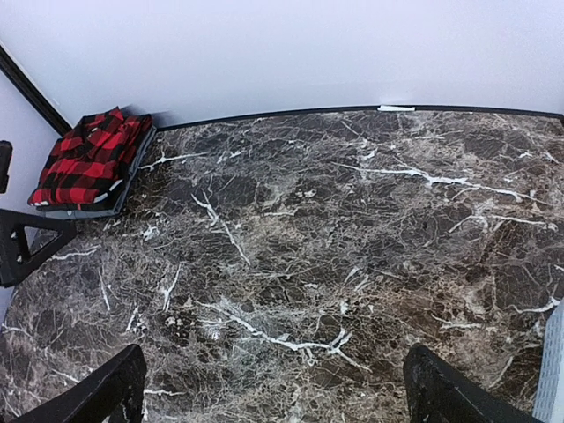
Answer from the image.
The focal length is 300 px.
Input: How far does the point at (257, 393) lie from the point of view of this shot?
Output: The distance between the lens and the point at (257, 393) is 29.3 cm.
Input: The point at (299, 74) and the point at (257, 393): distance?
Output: The estimated distance from the point at (257, 393) to the point at (299, 74) is 47.3 cm.
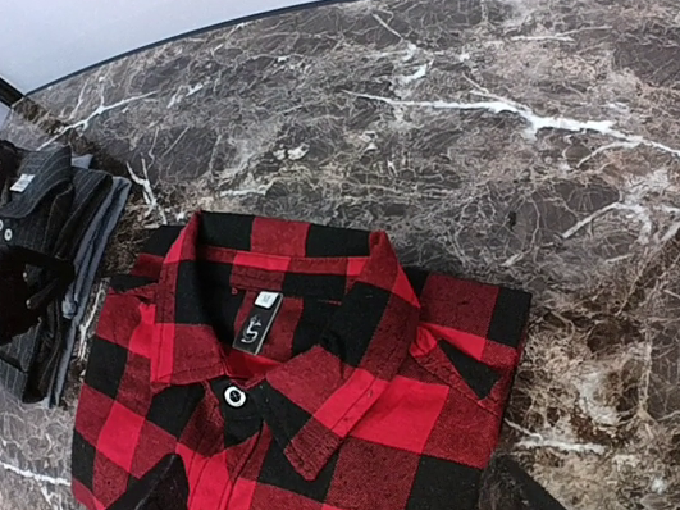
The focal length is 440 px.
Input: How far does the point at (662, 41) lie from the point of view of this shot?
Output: The distance between the lens and the point at (662, 41) is 24.1 cm.
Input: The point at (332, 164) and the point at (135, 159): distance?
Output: The estimated distance from the point at (135, 159) to the point at (332, 164) is 21.6 cm.
